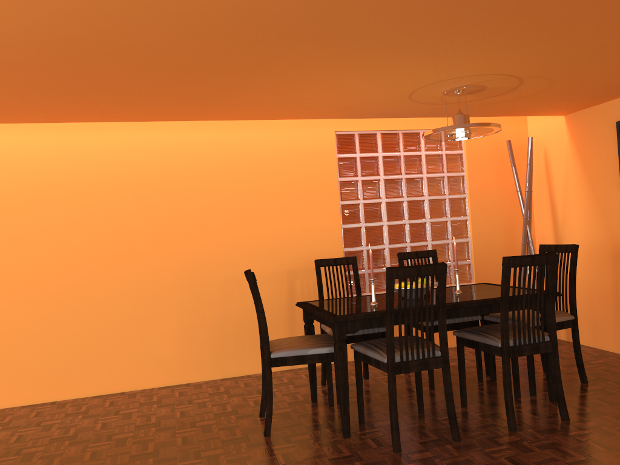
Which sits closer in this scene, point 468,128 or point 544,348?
point 544,348

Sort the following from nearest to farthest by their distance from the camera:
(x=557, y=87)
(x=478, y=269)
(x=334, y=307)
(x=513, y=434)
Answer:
1. (x=513, y=434)
2. (x=334, y=307)
3. (x=557, y=87)
4. (x=478, y=269)

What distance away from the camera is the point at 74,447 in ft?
8.69

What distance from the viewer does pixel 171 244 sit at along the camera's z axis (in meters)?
3.68

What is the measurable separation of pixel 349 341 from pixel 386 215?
1.34 meters

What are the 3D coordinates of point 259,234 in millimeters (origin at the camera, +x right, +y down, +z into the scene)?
(-361, 11, 3838)

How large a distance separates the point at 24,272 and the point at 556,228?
383 cm

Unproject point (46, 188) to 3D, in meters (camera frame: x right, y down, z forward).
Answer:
(-1.71, -0.29, 3.49)

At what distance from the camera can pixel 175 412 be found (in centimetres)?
309

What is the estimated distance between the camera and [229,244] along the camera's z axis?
3783 millimetres

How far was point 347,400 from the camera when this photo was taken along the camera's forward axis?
251 centimetres

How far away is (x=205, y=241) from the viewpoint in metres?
3.74

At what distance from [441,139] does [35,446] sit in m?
2.75

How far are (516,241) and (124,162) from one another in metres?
3.07

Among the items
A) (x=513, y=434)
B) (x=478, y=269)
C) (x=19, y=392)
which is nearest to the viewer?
(x=513, y=434)

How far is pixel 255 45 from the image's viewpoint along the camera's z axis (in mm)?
2092

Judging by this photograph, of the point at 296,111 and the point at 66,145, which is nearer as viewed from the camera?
the point at 296,111

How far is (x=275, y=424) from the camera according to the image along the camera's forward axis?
109 inches

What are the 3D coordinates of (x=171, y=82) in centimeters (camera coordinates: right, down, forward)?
(-64, -70, 250)

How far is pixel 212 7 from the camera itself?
5.65 feet

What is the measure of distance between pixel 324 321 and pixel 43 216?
6.66 feet

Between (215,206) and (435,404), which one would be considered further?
(215,206)

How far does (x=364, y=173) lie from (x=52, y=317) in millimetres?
2381
